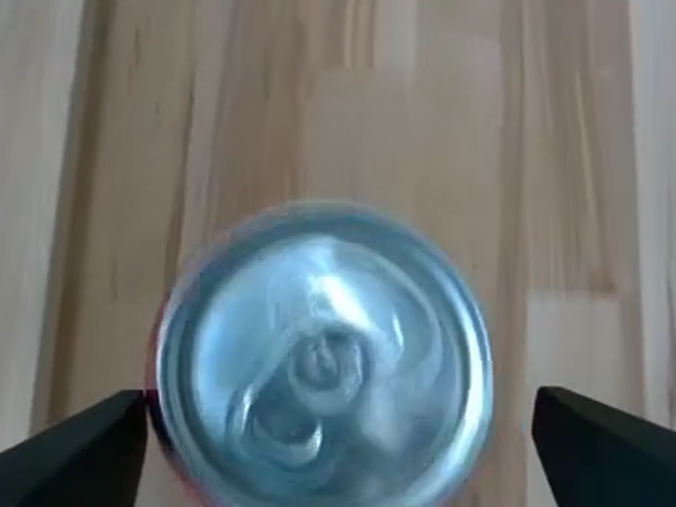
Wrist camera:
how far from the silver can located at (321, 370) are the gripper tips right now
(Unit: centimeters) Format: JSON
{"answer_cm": 1.3}
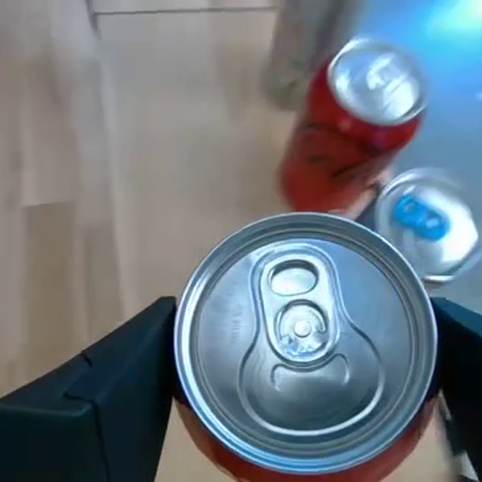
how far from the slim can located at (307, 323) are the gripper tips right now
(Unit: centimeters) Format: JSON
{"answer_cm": 1.9}
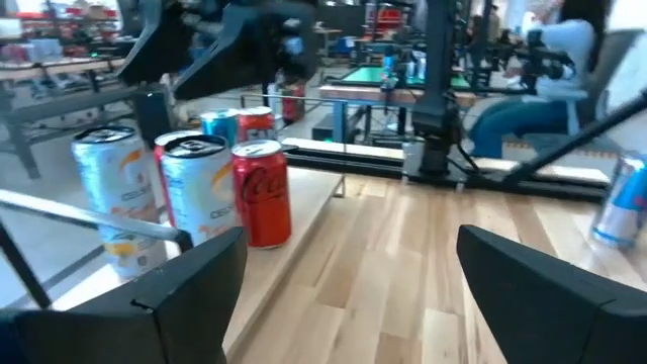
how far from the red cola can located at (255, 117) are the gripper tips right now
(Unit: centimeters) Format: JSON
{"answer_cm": 44.0}
